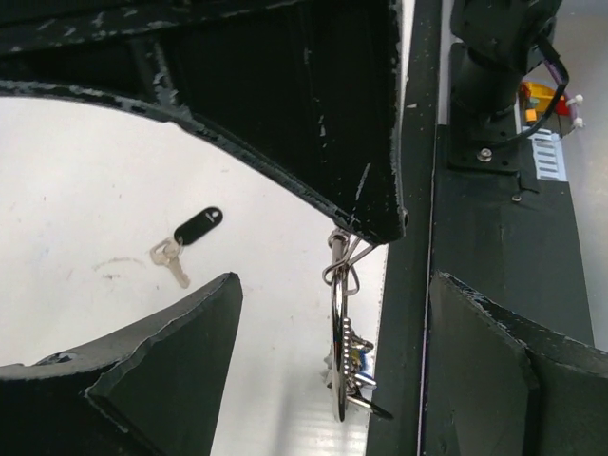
How far away does the counter @ column 48, row 190 sit from the point where this was shot (mm)? Answer in a sentence.
=> Along the camera's viewing axis, the counter @ column 48, row 190 is 426mm out.
The point at column 579, row 328: how much farther than the point at column 346, row 187 (mm)? Answer in a sentence.
=> With the point at column 346, row 187 set to zero depth, the point at column 579, row 328 sits at 172mm.
How far does the point at column 269, row 271 lie from the point of view of this shot (mm)? Answer in a sentence.
=> The point at column 269, row 271 appears at a camera distance of 356mm.
how far apart the counter @ column 48, row 190 and the point at column 579, row 126
Use mm. Answer in a sentence.
=> The counter @ column 48, row 190 and the point at column 579, row 126 are 546mm apart.
